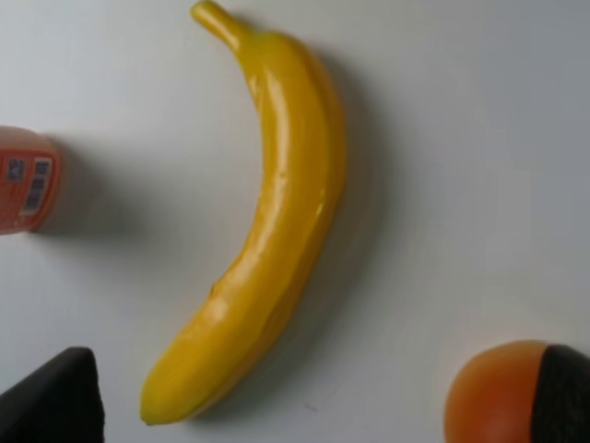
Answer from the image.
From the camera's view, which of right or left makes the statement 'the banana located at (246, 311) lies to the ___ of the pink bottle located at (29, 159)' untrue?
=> left
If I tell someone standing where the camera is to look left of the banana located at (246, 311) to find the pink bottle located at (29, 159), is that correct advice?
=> yes
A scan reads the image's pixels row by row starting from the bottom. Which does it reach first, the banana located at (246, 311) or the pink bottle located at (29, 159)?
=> the banana
